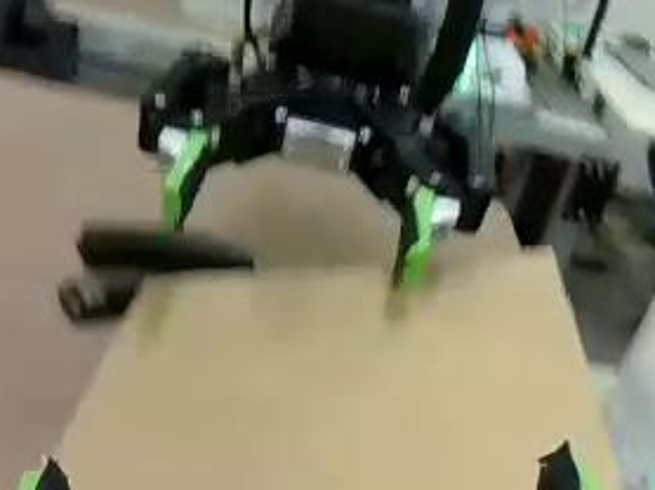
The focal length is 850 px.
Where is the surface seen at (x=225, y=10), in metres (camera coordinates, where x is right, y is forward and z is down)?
(-0.199, 1.646, -0.466)

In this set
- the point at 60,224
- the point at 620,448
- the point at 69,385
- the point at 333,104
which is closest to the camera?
the point at 333,104

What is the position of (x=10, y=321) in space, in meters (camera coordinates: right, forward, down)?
(-0.178, 0.459, 0.044)

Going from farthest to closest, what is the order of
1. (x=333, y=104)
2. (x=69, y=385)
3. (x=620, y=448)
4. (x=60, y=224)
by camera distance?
1. (x=620, y=448)
2. (x=60, y=224)
3. (x=69, y=385)
4. (x=333, y=104)

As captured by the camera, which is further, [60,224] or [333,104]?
[60,224]

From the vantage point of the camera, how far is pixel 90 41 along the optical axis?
2951mm

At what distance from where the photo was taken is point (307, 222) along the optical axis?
665 mm

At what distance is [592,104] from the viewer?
190.4 centimetres

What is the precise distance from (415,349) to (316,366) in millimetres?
41

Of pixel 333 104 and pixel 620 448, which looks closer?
pixel 333 104

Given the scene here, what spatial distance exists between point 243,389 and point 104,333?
0.192m

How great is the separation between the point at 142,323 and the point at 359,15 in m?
0.161

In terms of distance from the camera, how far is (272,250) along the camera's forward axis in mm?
611

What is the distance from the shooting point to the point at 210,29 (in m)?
1.603

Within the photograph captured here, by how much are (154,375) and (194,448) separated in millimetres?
43

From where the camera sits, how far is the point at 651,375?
2.239 ft

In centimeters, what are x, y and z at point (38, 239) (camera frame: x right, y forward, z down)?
(-18.8, 53.7, -0.3)

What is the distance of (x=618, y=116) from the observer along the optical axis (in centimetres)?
180.4

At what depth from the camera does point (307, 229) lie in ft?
2.147

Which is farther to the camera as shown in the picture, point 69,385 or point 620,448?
point 620,448

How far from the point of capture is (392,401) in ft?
1.016

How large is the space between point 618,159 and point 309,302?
1.559m
